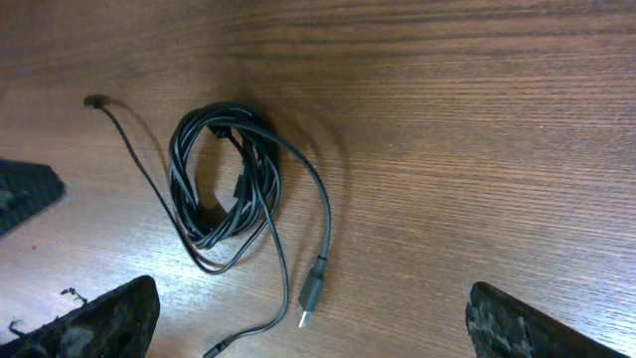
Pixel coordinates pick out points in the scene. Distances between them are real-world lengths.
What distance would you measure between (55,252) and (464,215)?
0.40m

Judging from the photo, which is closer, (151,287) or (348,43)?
(151,287)

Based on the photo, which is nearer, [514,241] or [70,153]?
[514,241]

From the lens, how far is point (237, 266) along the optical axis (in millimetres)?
247

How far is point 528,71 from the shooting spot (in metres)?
0.17

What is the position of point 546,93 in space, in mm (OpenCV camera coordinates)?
(119, -44, 165)

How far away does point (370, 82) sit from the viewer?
0.20 metres

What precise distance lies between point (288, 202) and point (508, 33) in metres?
0.16

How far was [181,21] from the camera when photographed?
0.26 m

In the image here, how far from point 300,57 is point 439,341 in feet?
0.66

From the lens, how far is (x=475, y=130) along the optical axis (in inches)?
7.03

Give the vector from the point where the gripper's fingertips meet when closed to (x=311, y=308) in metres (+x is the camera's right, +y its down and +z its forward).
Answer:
(-0.002, 0.053, 0.123)

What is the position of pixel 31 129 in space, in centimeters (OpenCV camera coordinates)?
(-30.7, -5.2, 34.5)

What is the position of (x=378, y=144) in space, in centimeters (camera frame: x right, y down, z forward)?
(3.9, -2.1, 20.0)

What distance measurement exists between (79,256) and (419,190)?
0.34 metres

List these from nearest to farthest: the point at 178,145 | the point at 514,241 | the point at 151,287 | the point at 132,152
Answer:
the point at 151,287 < the point at 514,241 < the point at 178,145 < the point at 132,152

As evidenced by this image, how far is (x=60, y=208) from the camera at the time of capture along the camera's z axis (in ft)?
1.09

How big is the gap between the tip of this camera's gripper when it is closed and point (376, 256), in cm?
11.7

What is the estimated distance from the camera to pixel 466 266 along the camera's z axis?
0.605ft

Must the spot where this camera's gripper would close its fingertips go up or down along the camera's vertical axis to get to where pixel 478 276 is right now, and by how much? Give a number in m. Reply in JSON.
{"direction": "down", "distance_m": 0.021}

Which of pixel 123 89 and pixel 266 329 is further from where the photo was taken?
pixel 123 89

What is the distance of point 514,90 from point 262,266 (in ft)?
0.64

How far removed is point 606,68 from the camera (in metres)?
0.15

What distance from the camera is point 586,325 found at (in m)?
0.16

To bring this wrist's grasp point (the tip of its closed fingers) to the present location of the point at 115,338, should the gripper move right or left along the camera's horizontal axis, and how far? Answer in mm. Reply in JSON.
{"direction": "left", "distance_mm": 47}

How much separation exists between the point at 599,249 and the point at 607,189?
0.03 metres

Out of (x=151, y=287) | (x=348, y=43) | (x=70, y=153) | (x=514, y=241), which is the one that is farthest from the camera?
(x=70, y=153)
